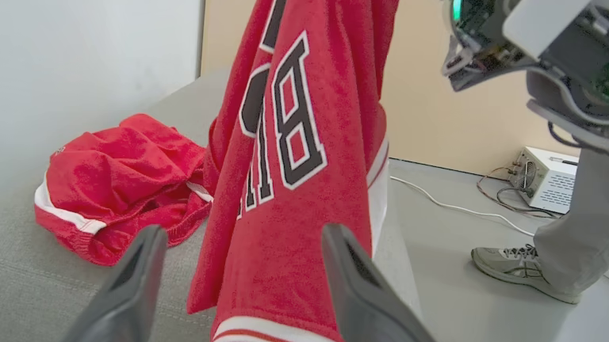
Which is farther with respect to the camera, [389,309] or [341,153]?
[341,153]

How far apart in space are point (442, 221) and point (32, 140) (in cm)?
121.1

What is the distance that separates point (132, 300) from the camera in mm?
73

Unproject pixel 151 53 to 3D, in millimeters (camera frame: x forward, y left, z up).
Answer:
(1157, 470, 366)

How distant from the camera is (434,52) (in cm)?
156.3

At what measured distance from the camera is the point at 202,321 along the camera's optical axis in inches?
13.43

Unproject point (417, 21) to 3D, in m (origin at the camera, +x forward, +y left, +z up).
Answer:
(1.523, -0.400, 0.537)

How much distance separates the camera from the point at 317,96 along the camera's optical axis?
21.1cm

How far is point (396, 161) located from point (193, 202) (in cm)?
142.5

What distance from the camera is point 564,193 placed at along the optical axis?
149.9 centimetres

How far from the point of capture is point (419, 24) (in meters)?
1.527

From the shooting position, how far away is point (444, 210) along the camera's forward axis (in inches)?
56.05

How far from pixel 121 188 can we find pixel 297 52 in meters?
0.260

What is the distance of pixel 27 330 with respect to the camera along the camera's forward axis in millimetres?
337

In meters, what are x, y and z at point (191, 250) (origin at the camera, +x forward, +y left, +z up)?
(0.384, 0.117, -0.083)

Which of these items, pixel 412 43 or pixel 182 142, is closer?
pixel 182 142

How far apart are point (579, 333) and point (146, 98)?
1.321 metres

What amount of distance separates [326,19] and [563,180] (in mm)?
1551

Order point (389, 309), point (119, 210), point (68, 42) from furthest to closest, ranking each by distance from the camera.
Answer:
point (68, 42), point (119, 210), point (389, 309)

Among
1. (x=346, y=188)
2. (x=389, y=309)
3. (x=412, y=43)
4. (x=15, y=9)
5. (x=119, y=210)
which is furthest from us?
(x=412, y=43)

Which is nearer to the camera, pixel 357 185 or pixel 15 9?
pixel 357 185

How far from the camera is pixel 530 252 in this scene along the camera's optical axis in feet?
3.555

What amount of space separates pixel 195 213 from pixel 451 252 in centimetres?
96.8
